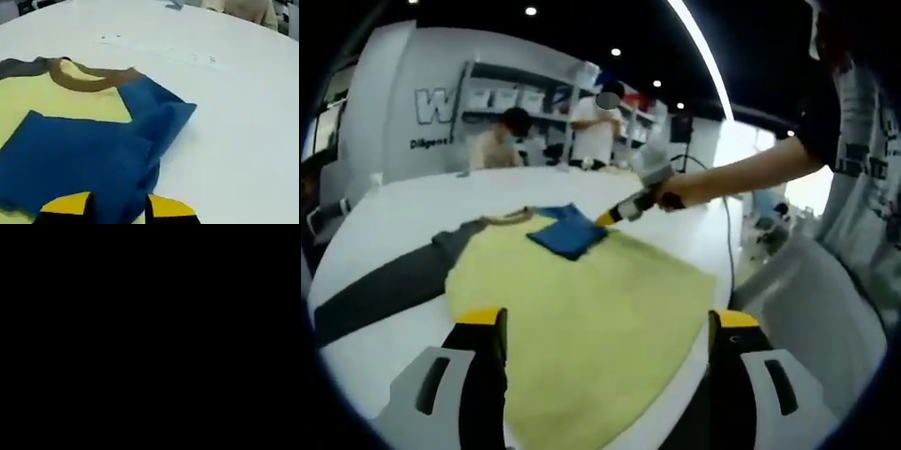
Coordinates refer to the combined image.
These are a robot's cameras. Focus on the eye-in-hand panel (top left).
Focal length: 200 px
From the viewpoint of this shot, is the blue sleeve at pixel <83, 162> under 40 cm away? Yes.
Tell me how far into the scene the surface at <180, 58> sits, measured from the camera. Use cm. Roughly 34.2 cm from the viewpoint.
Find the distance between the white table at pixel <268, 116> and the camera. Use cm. The camera is 24.4 cm from the white table at pixel <268, 116>.
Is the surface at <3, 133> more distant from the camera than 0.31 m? No.
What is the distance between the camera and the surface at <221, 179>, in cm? Around 16.7 cm.
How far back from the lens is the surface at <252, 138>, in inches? The surface at <252, 138> sits about 8.3 in away.
